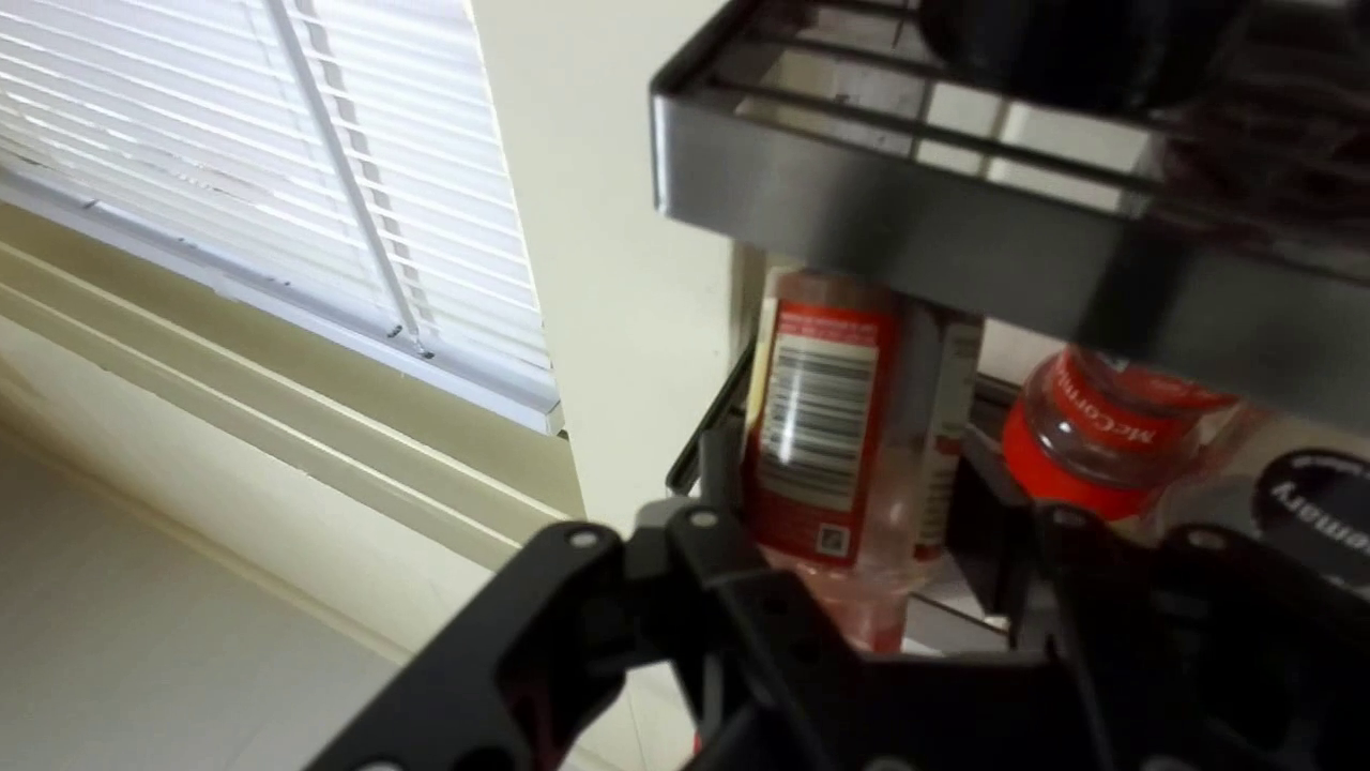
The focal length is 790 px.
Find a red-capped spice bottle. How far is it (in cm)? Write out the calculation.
Pixel: (863, 371)
Endpoints: (746, 440), (950, 481)
Apparent size = sqrt((950 - 746)^2 + (481 - 440)^2) = 208 px
Real size: about 3.8 cm
Distance from the camera = focal length * real size / apparent size = 790 * 3.8 / 208 = 14.4 cm
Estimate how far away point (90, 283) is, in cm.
78.8
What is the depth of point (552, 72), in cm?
22.6
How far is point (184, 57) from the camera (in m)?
0.492
